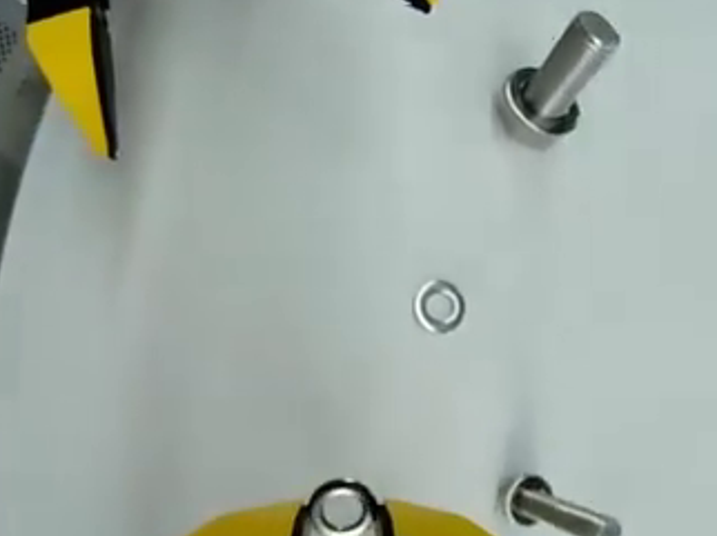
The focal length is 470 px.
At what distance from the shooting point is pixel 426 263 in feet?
0.570

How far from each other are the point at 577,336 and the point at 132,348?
170mm

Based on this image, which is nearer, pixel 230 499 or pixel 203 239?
pixel 230 499

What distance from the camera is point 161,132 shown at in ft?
0.583

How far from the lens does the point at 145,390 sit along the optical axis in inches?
5.91

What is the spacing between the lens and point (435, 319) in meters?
0.169

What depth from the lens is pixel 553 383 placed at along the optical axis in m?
0.167

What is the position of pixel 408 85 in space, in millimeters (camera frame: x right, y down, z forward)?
(23, -80, 195)

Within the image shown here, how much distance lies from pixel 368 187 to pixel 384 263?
30 mm

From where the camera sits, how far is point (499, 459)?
0.157 meters

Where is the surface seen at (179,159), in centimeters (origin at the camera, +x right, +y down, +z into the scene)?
(-7.0, -4.4, 17.5)

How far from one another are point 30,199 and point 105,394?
0.092 m

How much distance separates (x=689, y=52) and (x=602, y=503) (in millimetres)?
285

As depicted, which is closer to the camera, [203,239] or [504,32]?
[203,239]

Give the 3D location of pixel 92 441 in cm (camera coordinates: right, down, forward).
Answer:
(-9.5, 6.2, 14.2)

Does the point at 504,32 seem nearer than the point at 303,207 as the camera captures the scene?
No

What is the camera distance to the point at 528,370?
16.7cm

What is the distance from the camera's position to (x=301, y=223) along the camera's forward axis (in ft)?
0.567

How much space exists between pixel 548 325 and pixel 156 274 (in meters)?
0.150

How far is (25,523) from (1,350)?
0.071 metres

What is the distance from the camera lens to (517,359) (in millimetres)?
168
